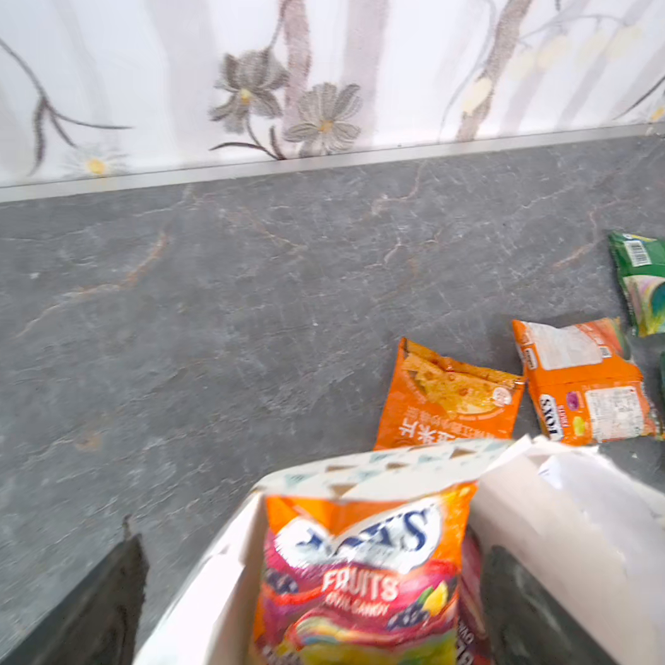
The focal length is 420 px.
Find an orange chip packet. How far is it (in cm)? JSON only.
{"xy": [452, 399], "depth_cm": 42.3}
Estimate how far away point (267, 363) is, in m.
0.442
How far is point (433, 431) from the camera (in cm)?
41.3
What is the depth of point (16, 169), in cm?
49.2
